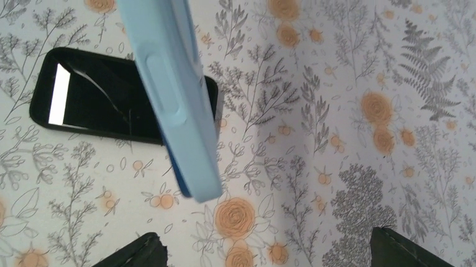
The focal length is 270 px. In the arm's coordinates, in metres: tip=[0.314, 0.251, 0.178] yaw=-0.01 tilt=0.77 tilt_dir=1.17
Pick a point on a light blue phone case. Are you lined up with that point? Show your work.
Light blue phone case: at (156, 18)
Where the gripper would land if it went straight down: (211, 230)
Gap right in the image ≈ -0.043 m
Gap up in the image ≈ 0.066 m
Image right, in the arm's axes = (cos(yaw), sin(yaw)) = (cos(-0.01), sin(-0.01)) = (1.000, -0.010)
Image up, in the arm's axes = (-sin(yaw), cos(yaw)) = (0.010, 1.000)
Move = gap right · image right + gap up · image up = -0.043 · (1.000, -0.010) + 0.066 · (0.010, 1.000) = (-0.042, 0.066) m
Target = tip + move = (0.314, 0.251) + (-0.042, 0.066) = (0.272, 0.317) m
Length of the move = √((-0.042)² + 0.066²) = 0.078 m
Lined up (within 0.02 m)? 0.078 ≥ 0.02, so no
